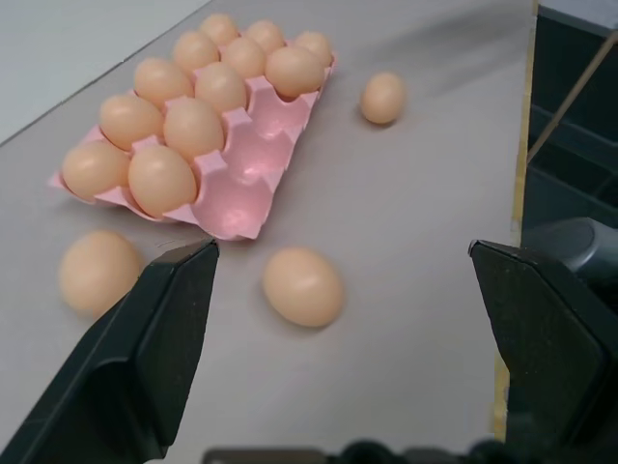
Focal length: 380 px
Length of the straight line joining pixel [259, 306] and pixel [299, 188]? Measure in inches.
3.9 inches.
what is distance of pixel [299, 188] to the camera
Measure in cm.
27.6 centimetres.
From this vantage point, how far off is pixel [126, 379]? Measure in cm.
5.9 centimetres.
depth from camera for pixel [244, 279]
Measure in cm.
22.5 centimetres.
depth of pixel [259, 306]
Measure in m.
0.215 metres.
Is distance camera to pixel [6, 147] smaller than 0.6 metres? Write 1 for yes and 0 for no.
1
